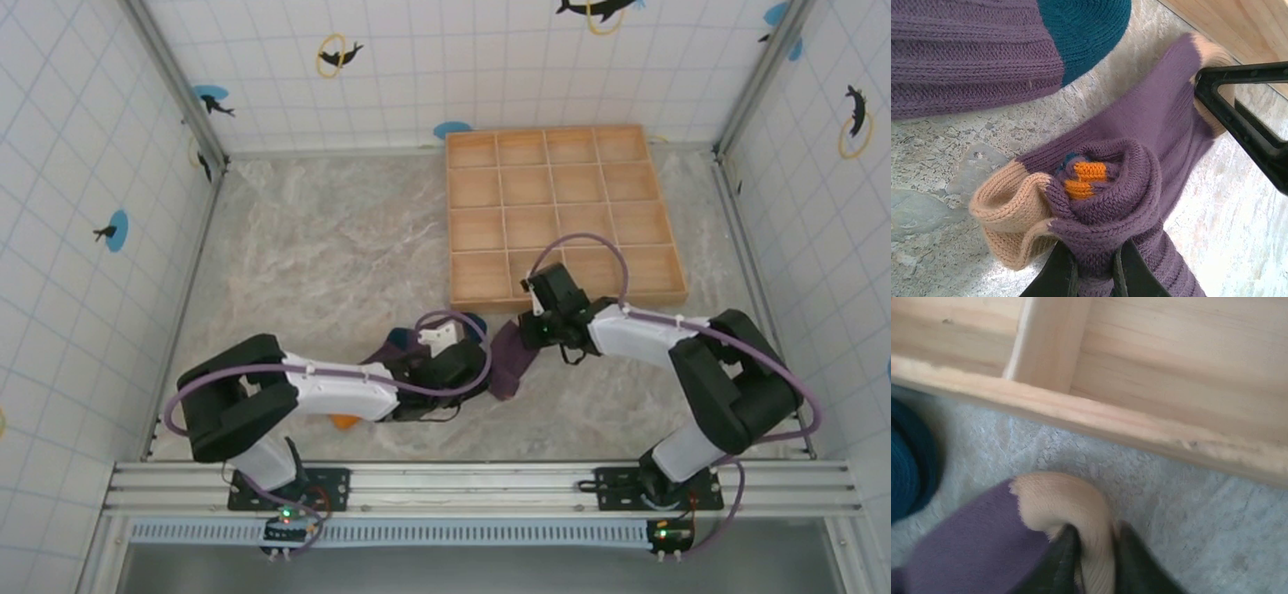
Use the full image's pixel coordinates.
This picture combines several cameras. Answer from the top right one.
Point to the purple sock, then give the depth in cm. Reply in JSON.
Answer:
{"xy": [1148, 134], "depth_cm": 12.9}

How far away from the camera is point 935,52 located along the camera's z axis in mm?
72

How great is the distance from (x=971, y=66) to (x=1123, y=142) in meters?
0.058

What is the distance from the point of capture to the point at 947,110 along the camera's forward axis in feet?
0.255

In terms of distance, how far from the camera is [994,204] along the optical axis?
0.291 ft

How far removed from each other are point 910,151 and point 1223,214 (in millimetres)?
221

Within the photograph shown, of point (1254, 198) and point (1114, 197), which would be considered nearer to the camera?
point (1114, 197)

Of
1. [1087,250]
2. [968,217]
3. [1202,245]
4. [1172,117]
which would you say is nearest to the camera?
[1087,250]

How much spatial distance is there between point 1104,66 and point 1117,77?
10 millimetres

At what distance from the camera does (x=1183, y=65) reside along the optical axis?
0.142 m

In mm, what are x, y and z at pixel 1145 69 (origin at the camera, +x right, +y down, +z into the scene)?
(32, -45, 143)

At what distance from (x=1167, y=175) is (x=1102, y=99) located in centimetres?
5.9

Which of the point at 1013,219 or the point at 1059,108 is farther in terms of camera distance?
the point at 1059,108

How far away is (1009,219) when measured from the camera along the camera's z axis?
78 mm

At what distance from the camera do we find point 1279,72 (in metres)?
0.116

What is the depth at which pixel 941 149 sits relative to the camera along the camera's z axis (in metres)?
0.085

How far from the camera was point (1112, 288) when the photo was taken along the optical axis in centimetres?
8.2

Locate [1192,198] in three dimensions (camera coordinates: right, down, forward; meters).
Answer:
(0.075, 0.036, 0.180)
